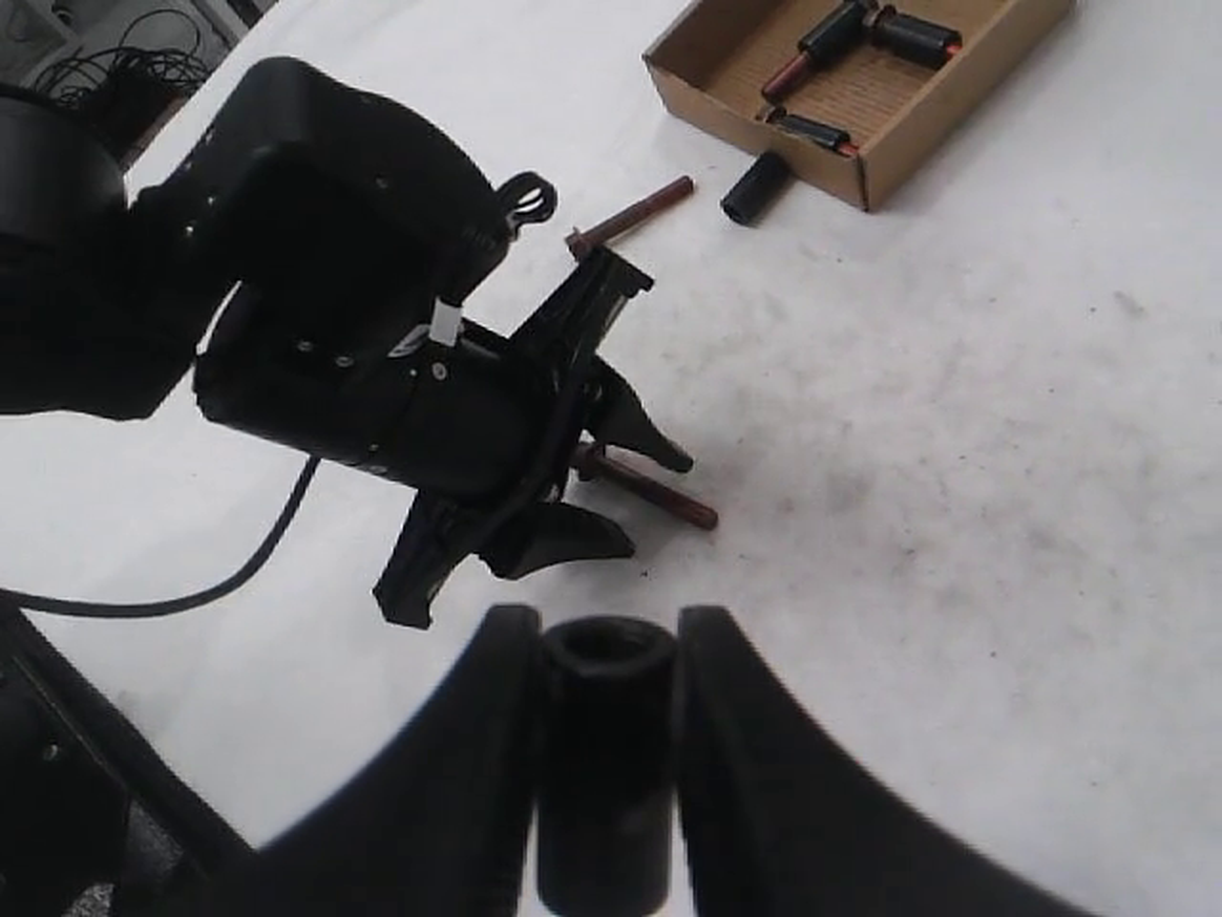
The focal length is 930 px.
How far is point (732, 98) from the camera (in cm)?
51.9
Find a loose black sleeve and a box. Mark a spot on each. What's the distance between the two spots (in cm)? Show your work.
Loose black sleeve: at (758, 186), depth ≈ 46.6 cm
Box: at (955, 98), depth ≈ 43.7 cm
Gap in the image plane ≈ 9.3 cm
Depth gap = 46.6 - 43.7 = 2.9 cm
Distance = √(gap in the image plane² + depth gap²) = √(9.3² + 2.9²) = 9.7 cm
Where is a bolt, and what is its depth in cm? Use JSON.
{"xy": [678, 501], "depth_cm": 40.6}
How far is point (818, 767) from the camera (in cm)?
8.0
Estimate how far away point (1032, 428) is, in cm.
37.2
